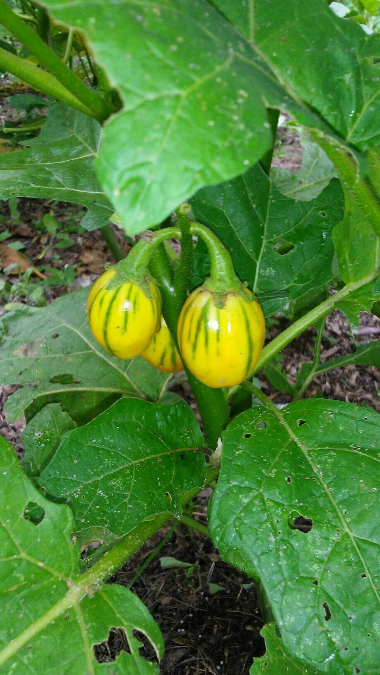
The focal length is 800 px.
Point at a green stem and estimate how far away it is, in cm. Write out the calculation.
Location: (200, 390)
Endpoints: (155, 250), (216, 443)
Size in pixels = √((216 − 155)² + (443 − 250)²) = 202 px
True size ≈ 13.3 cm
Depth = focal length × true size / size in pixels = 800 × 13.3 / 202 = 52.7 cm
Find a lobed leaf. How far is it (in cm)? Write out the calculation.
Location: (128, 464)
Endpoints: (51, 496), (200, 433)
Size in pixels = √((200 − 51)² + (496 − 433)²) = 162 px
True size ≈ 10.6 cm
Depth = focal length × true size / size in pixels = 800 × 10.6 / 162 = 52.3 cm
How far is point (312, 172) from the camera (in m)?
0.696
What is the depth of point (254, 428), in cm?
50.6
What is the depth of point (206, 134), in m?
0.314
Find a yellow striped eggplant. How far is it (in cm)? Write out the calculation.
Location: (220, 336)
Endpoints: (217, 387), (226, 293)
Size in pixels = √((226 − 217)² + (387 − 293)²) = 94 px
True size ≈ 5.3 cm
Depth = focal length × true size / size in pixels = 800 × 5.3 / 94 = 45.1 cm
